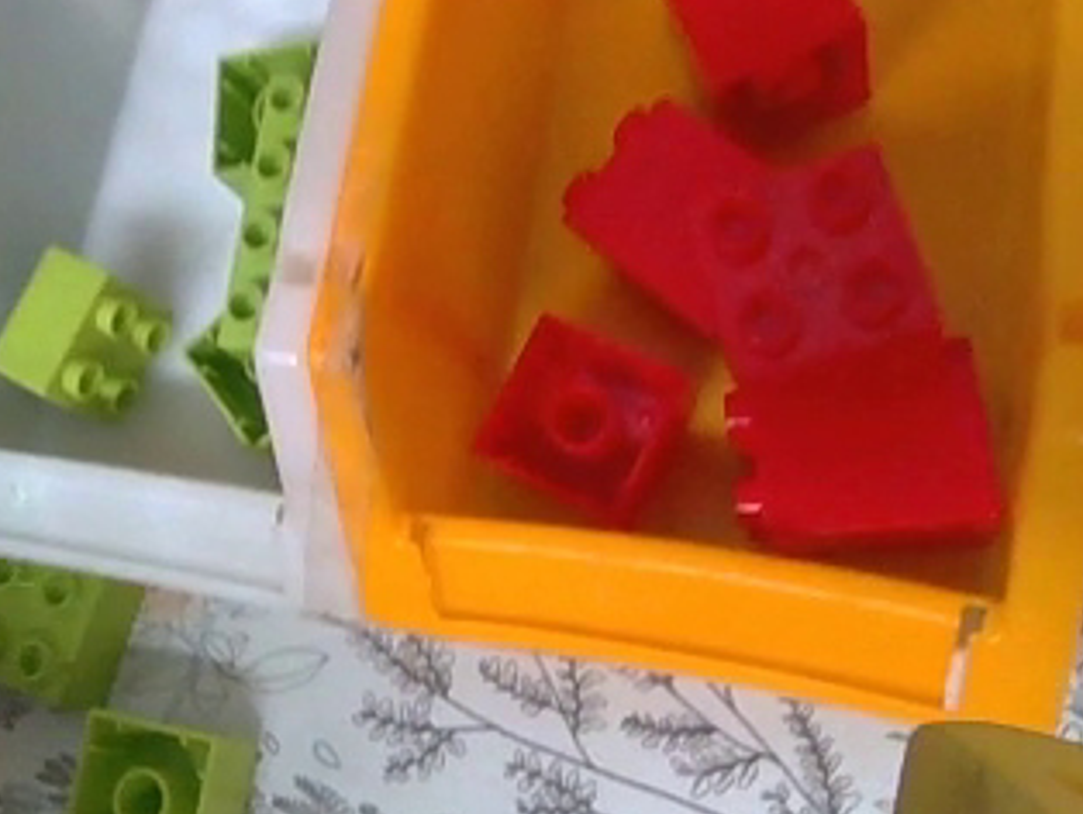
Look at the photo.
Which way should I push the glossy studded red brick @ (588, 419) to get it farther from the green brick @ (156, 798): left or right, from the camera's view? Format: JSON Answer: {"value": "right"}
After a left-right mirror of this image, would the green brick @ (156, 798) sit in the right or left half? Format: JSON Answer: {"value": "right"}
